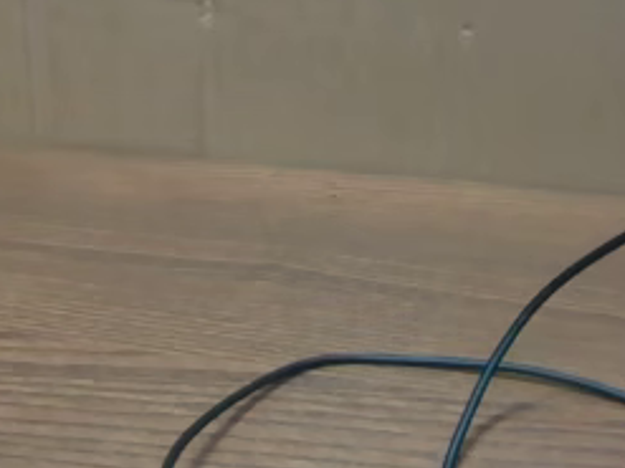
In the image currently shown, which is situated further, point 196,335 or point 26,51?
point 26,51

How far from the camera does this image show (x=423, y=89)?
0.611 meters

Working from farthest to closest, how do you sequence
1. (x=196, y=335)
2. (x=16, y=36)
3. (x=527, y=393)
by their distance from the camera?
(x=16, y=36) → (x=196, y=335) → (x=527, y=393)

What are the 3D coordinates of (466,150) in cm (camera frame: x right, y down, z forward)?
(11.5, -6.4, 62.7)

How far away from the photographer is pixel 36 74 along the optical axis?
0.650 meters

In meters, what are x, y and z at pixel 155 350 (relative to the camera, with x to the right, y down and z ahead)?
(-0.084, 0.061, 0.435)

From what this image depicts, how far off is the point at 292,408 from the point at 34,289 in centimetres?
18.3

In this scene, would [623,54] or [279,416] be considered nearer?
[279,416]

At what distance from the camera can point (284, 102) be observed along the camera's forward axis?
0.631 metres

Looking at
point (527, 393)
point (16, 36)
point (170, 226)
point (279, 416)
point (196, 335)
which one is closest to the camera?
point (279, 416)

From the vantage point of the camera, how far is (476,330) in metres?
0.467

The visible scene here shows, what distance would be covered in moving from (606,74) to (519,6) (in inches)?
3.08

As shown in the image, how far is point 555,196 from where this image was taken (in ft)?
2.048

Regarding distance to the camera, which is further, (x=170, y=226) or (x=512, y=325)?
(x=170, y=226)

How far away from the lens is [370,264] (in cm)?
52.4

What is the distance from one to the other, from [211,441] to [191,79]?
1.108ft

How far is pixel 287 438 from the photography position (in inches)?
15.06

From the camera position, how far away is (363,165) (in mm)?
644

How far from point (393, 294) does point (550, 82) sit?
0.215 meters

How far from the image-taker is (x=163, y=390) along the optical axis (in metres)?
0.406

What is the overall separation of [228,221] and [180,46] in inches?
6.00

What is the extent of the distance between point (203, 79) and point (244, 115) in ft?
0.138

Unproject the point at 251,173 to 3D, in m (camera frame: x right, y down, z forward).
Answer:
(-0.049, -0.048, 0.642)
